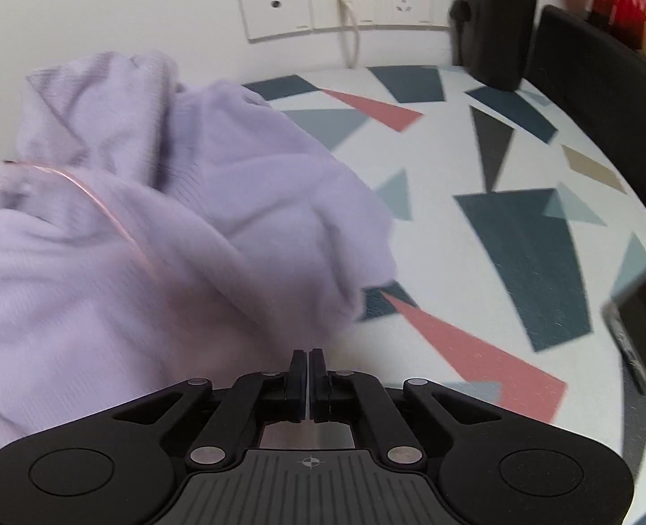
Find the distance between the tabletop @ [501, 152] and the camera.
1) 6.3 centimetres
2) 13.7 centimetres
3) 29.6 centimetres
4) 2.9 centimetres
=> 3
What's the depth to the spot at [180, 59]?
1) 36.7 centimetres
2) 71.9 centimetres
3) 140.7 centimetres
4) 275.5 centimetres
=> 1
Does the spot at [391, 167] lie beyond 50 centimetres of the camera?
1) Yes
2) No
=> 2
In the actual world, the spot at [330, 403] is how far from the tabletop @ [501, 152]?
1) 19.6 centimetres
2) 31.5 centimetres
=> 2
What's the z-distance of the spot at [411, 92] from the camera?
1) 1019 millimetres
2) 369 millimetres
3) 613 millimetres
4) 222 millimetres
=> 2
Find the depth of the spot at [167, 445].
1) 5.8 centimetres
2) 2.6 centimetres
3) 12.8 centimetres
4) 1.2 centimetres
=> 1
